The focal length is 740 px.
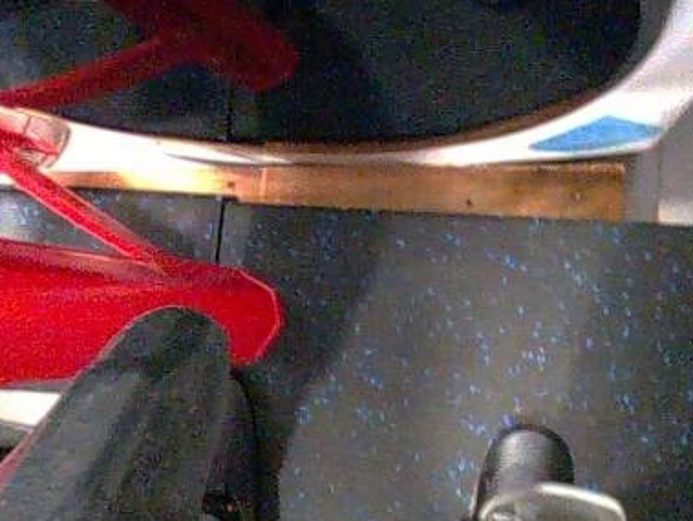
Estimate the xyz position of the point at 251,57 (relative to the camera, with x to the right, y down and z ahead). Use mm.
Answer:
(-70, -150, 548)

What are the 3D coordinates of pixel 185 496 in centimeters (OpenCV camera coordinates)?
(-1.8, 2.6, 8.1)

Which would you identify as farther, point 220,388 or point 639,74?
point 639,74

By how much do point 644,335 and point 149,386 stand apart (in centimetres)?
56.2

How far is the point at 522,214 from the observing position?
663mm

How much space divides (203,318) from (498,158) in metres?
0.57

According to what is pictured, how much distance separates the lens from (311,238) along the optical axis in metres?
0.65

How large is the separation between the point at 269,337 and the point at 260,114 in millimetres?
189

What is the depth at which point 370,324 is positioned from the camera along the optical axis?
2.056 feet

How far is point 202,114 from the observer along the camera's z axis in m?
0.61

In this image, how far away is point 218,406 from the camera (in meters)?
0.10

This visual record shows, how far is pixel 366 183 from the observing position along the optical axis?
27.18 inches

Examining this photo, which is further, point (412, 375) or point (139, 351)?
point (412, 375)

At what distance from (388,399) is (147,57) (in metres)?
0.33

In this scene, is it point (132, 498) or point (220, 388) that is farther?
point (220, 388)

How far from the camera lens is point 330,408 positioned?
62.7cm

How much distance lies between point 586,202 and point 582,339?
0.14 metres

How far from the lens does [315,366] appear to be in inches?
24.93

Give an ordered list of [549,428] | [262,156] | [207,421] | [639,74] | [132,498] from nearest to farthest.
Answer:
[132,498], [207,421], [639,74], [549,428], [262,156]

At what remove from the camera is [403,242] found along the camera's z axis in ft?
2.06

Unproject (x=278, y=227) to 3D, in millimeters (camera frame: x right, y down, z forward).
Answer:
(-60, -29, 658)

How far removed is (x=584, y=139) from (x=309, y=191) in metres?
0.25

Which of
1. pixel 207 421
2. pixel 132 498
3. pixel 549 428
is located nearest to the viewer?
pixel 132 498
